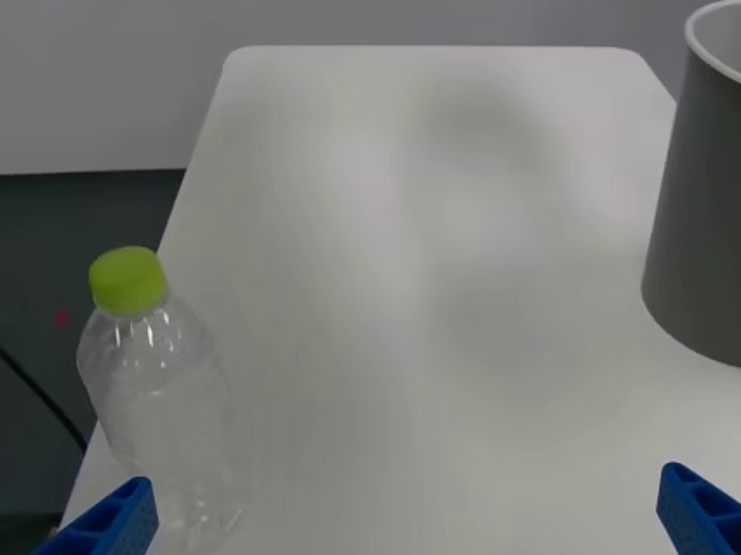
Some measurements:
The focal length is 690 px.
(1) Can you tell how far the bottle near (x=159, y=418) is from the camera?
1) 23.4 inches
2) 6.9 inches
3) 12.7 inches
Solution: 3)
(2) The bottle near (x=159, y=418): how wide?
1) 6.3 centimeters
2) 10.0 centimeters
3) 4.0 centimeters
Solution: 1)
